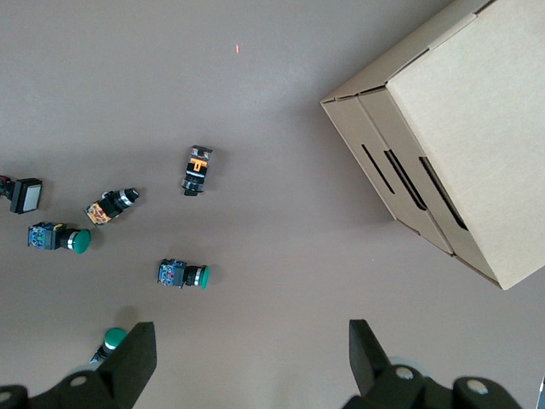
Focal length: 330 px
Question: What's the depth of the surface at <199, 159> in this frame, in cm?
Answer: 48.6cm.

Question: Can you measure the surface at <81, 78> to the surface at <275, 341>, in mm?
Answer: 537mm.

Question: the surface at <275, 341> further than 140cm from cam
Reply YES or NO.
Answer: NO.

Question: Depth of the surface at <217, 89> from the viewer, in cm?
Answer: 49.5cm.

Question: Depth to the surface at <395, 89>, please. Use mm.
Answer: 273mm.

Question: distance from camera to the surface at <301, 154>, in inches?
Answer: 20.9in.

